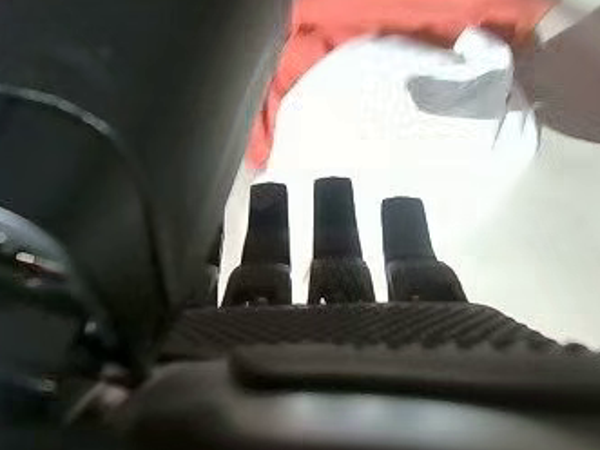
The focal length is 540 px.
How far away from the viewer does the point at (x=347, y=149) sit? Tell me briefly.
Close to 38.9cm.
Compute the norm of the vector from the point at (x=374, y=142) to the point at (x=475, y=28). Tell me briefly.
Close to 11.5cm.
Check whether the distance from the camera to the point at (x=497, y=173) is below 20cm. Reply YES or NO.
NO.
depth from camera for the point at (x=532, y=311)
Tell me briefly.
Estimated at 33.5cm.
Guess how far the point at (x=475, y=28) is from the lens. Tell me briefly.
About 39.5cm from the camera.
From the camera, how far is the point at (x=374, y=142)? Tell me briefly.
Maybe 37.7cm.
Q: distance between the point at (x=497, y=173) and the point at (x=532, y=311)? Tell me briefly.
About 8.8cm.
